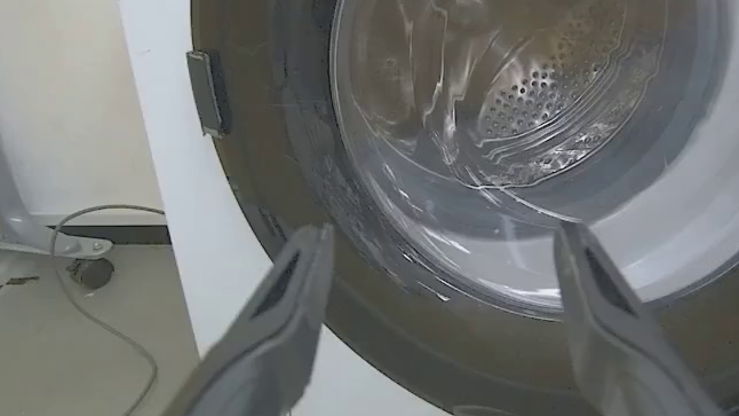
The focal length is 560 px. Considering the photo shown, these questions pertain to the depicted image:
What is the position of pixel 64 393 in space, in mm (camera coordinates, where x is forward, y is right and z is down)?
(834, -418, 257)

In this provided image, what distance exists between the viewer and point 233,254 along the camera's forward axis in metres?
0.522

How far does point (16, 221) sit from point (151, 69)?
2.622 ft

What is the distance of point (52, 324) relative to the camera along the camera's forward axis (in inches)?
38.32

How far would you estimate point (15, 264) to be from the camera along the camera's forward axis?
1.131 m

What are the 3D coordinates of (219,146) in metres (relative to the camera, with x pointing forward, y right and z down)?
(0.440, -0.111, -0.046)

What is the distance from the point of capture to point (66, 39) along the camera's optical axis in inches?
39.21

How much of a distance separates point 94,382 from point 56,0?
601mm

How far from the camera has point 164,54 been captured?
0.439m

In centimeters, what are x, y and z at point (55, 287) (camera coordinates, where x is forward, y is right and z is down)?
(107.5, -55.2, 14.0)

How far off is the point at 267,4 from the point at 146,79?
0.398ft

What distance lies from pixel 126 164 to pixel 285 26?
798 millimetres

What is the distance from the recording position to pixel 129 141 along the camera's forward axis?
107.6cm

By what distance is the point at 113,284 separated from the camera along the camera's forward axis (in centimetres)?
106.3

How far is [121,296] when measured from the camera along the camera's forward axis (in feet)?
3.376

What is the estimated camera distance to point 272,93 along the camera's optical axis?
42.1 cm
